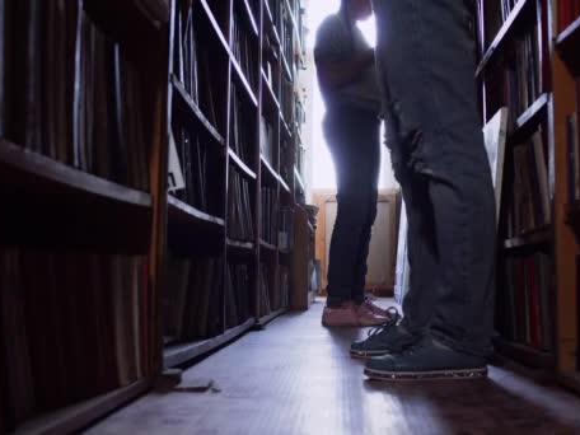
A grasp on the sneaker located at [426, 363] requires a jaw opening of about 0.1 m.
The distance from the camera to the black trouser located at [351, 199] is 3.5 m.
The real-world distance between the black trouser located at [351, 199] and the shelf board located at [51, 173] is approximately 2.0 m.
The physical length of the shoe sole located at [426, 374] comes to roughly 0.3 m.
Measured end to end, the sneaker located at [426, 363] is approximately 0.3 m.
